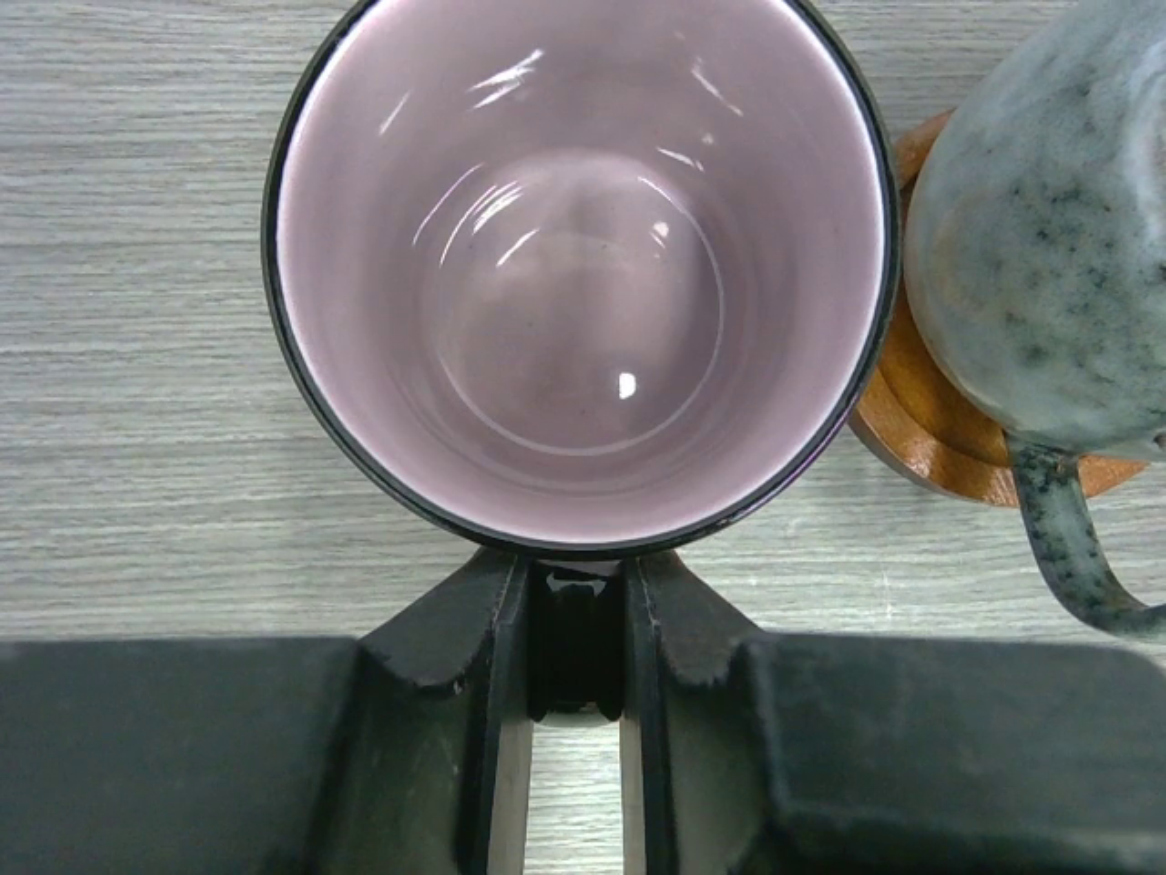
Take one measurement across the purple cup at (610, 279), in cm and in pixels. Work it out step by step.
Real size ≈ 8.6 cm
Endpoints: (266, 279), (895, 279)
Apparent size = 895 − 266 = 629 px
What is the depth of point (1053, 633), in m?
0.20
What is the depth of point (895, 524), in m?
0.20
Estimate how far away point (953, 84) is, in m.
0.20
